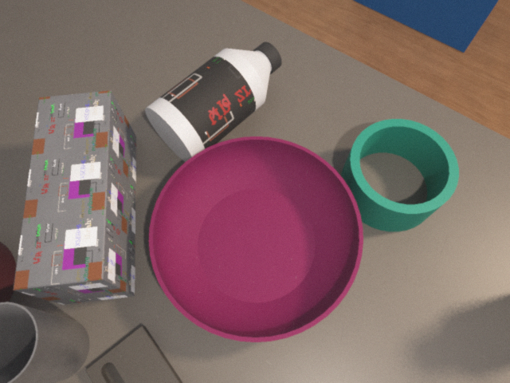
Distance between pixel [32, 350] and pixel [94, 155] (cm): 16.8
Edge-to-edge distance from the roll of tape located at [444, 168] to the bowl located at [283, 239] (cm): 0.8
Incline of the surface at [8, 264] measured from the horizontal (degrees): 90
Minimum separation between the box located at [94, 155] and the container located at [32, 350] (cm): 1.0
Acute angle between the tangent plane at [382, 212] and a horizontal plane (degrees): 90
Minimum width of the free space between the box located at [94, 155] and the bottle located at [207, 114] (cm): 2.0
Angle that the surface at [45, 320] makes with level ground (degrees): 88
